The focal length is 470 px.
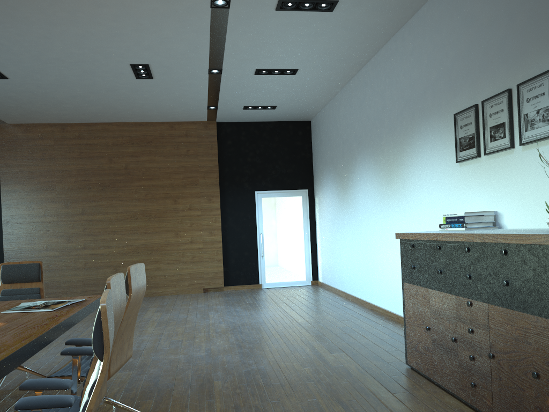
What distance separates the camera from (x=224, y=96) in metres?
8.45

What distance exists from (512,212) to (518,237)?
53.8 inches

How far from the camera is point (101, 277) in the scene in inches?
392

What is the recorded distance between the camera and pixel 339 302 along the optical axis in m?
8.13

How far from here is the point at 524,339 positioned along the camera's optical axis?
272 cm

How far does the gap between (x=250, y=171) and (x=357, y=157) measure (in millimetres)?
3422

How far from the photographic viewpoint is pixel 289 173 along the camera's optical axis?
10658mm

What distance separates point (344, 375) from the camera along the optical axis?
4208 mm

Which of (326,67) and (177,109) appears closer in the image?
(326,67)

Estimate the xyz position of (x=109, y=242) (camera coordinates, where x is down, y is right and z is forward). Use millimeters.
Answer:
(310, -3475, 9978)

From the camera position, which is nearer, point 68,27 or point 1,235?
point 68,27

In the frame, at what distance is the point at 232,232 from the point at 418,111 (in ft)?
19.0

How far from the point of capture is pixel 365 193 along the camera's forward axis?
741cm

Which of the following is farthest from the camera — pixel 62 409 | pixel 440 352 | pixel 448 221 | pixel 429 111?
pixel 429 111

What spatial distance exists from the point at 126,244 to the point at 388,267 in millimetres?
5842

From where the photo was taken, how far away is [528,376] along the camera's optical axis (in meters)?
2.70

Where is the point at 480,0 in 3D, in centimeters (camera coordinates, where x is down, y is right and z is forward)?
(-202, 183, 422)

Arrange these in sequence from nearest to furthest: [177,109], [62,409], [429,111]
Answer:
[62,409]
[429,111]
[177,109]

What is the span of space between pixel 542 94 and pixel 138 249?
8.30 m

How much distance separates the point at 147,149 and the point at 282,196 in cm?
309

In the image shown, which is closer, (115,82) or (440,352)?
(440,352)

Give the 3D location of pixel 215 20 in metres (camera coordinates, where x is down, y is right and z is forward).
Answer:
(-2.36, -0.67, 5.40)

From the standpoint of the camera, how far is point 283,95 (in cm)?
860
